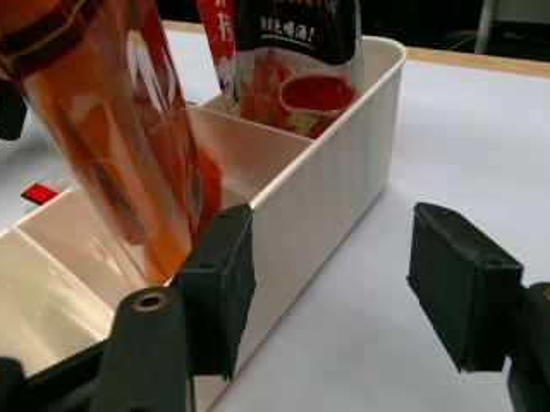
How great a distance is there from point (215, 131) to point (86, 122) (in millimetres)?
166

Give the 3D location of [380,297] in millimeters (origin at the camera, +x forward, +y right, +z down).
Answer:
(194, 56, 49)

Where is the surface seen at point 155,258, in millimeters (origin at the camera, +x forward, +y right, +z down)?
(100, -31, 14)

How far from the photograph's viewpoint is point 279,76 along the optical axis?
0.651 feet

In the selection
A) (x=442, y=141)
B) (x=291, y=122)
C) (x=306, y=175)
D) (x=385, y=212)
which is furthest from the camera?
(x=442, y=141)

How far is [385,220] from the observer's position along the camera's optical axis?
231mm

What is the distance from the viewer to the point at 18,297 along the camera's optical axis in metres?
0.21

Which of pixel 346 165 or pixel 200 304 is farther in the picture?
pixel 346 165

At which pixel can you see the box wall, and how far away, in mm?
(325,172), 162 mm

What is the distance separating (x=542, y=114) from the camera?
0.920 feet

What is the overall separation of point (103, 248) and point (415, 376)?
19.7 centimetres

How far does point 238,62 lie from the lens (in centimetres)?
23.3

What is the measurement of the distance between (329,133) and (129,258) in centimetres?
9.1

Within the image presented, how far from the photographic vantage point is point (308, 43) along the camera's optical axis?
17.5cm

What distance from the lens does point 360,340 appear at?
7.08 inches

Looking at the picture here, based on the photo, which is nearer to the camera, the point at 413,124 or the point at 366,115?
the point at 366,115

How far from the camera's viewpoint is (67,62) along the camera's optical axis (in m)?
0.08

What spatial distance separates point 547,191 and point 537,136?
0.06 metres
